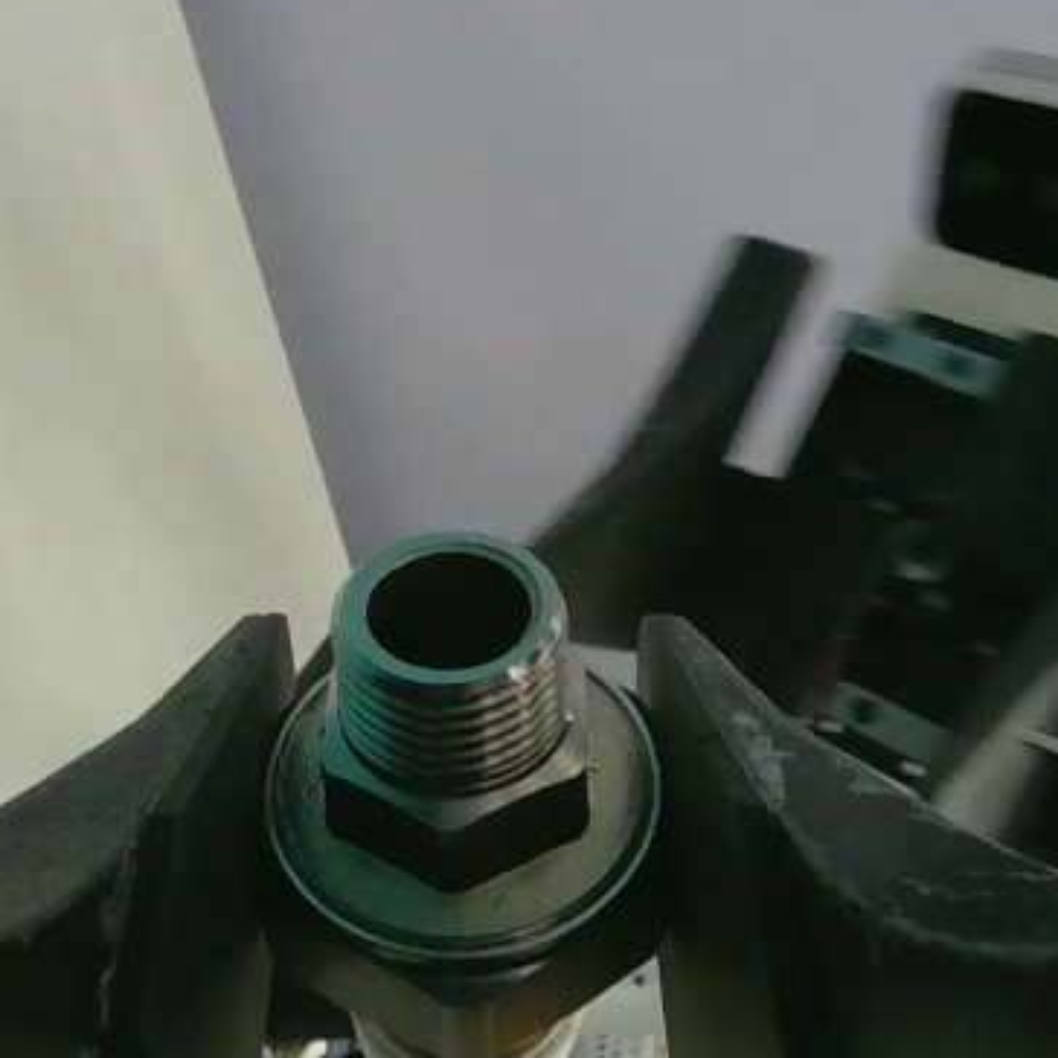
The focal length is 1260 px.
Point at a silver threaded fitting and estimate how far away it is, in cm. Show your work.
Location: (460, 678)
Opposite edges: (457, 536), (457, 797)
Apparent size = 797 − 536 = 261 px
Physical size ≈ 2.3 cm
Depth = focal length × physical size / apparent size = 1260 × 2.3 / 261 = 11.1 cm
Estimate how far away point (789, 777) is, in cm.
9.4
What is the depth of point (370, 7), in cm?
73.3
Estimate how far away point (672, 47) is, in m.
0.70
